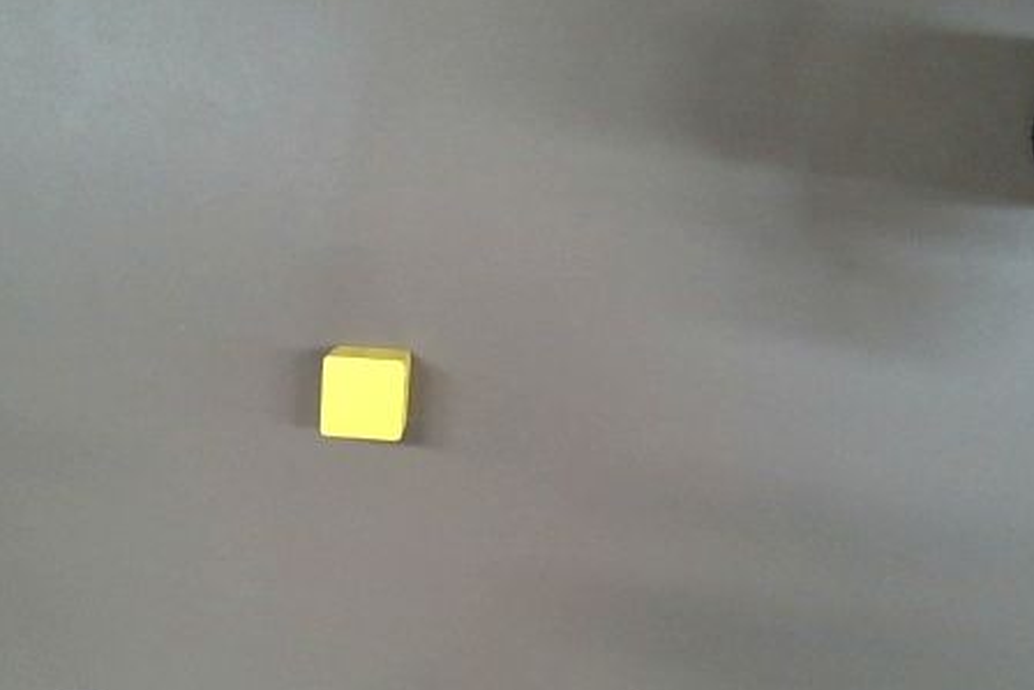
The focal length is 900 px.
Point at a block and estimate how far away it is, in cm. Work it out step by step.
Location: (368, 398)
Edge pixels: (319, 394), (411, 394)
Apparent size = 411 - 319 = 92 px
Physical size ≈ 5.6 cm
Depth = focal length · physical size / apparent size = 900 · 5.6 / 92 = 54.8 cm
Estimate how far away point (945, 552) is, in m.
0.591
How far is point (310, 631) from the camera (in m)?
0.624
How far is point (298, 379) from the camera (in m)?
0.591
